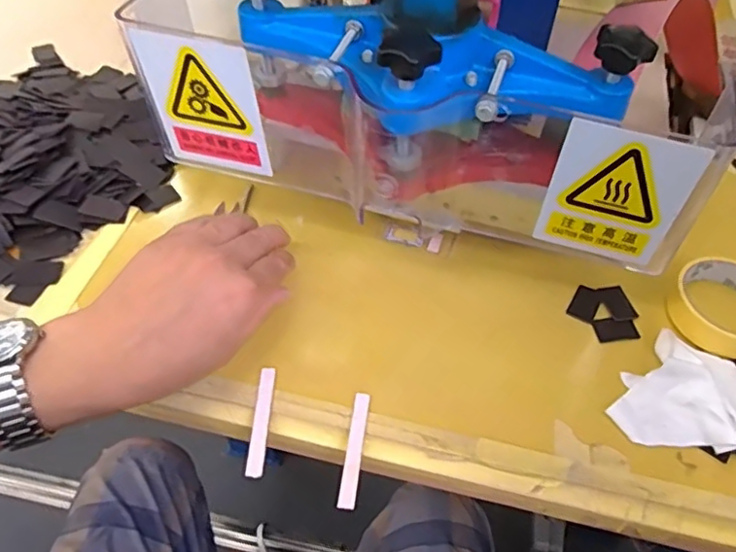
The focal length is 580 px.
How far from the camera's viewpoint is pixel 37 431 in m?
0.34

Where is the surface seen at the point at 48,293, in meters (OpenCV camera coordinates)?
(-0.248, 0.015, 0.480)

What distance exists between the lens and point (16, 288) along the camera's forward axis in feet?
1.58

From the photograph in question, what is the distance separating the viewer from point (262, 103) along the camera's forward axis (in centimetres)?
46.9

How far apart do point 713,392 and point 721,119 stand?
364mm

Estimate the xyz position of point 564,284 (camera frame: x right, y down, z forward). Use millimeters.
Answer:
(167, 7, 476)

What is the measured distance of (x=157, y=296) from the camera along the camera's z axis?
14.47 inches

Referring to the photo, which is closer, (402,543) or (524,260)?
(524,260)

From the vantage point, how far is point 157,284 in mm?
373

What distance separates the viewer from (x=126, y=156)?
0.56m

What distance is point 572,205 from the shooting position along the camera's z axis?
0.36 metres

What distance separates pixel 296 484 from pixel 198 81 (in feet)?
3.10

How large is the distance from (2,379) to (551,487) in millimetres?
332

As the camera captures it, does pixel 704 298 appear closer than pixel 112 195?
Yes

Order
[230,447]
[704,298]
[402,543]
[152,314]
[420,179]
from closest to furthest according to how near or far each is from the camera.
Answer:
[152,314] → [420,179] → [704,298] → [402,543] → [230,447]

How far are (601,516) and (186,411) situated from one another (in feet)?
0.96

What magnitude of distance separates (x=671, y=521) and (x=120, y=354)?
361 mm

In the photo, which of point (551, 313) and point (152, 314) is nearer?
point (152, 314)

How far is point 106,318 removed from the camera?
1.186 ft

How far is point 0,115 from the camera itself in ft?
1.97

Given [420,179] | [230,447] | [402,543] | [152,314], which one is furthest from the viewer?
[230,447]

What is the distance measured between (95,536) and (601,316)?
51.8 cm

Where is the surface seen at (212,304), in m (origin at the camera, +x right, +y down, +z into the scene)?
(-0.094, 0.018, 0.366)
